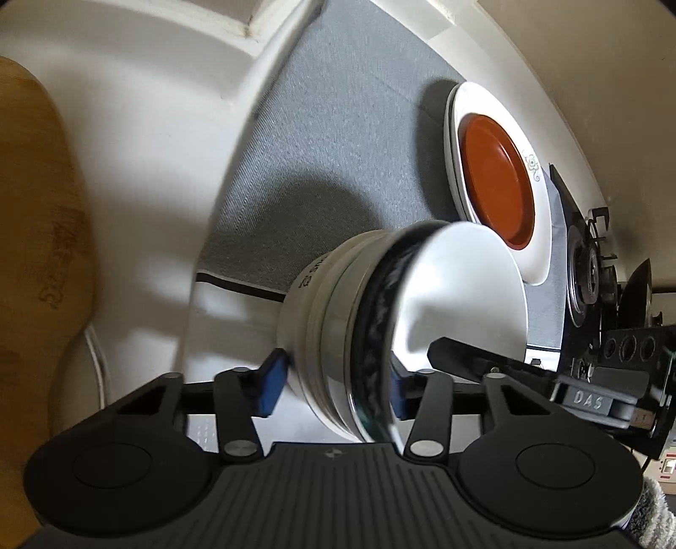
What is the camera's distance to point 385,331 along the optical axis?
0.341ft

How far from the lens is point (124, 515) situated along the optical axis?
0.114ft

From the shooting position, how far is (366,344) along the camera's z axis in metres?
0.11

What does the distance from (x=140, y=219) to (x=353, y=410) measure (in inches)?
5.51

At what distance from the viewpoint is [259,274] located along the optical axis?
0.578 ft

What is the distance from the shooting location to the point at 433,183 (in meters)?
0.26

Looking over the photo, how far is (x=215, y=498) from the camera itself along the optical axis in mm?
44

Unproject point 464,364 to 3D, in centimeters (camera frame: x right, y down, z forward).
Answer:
(7.2, 4.5, 16.2)

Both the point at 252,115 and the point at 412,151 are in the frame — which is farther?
the point at 412,151

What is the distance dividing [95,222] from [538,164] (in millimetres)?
460

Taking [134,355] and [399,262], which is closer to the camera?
[399,262]

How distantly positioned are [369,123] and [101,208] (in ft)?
0.63

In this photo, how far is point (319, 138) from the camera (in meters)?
0.20

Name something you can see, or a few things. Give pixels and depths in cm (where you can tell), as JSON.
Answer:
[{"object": "wooden board", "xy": [38, 253]}, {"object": "grey mat", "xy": [330, 139], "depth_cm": 20.1}, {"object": "gas stove burner", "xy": [587, 274], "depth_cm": 45.6}, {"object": "orange plate", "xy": [498, 181], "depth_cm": 30.6}]

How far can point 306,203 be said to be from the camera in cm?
19.1

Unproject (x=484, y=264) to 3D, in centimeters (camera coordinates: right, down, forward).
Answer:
(8.1, -1.0, 15.9)

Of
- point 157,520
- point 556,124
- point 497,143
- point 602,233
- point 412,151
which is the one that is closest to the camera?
point 157,520

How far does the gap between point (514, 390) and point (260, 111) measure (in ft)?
0.64
